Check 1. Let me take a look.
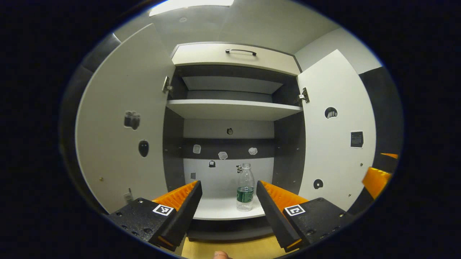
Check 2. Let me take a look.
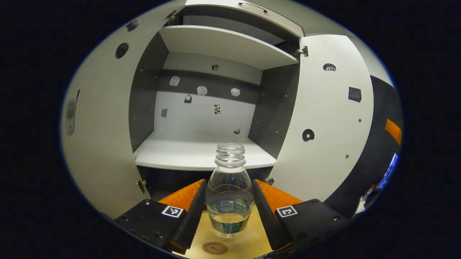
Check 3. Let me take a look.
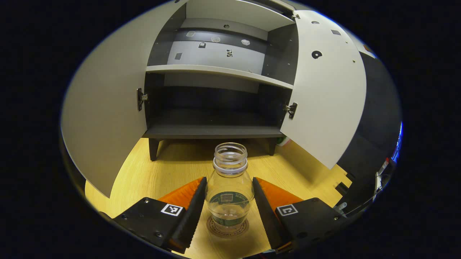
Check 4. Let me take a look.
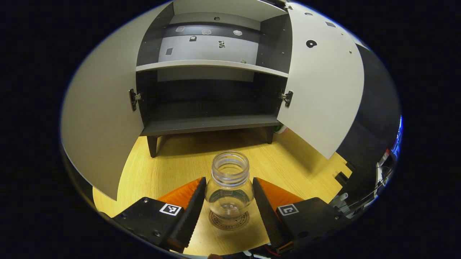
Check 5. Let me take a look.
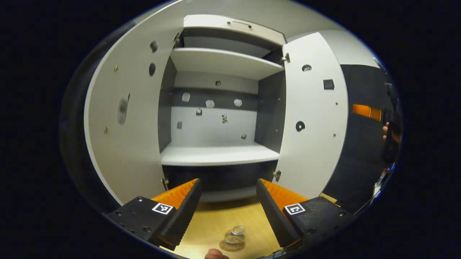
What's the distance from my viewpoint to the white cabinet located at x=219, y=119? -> approximately 594 millimeters
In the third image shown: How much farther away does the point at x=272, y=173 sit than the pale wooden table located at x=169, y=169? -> approximately 46 millimeters
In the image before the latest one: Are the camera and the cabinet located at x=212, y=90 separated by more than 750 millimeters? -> no
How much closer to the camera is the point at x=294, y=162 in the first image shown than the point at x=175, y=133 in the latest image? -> 168 millimeters
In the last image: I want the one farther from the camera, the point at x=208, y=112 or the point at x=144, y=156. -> the point at x=208, y=112
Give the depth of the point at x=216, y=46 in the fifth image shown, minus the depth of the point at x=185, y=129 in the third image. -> 159 millimeters
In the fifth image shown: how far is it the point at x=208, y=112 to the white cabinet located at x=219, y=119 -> approximately 69 millimeters
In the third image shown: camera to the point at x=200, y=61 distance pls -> approximately 416 millimeters
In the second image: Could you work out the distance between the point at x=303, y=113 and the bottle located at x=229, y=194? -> approximately 309 millimeters
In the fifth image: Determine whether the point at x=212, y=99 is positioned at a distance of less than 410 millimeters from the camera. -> no
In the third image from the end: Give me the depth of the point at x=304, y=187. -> approximately 272 millimeters
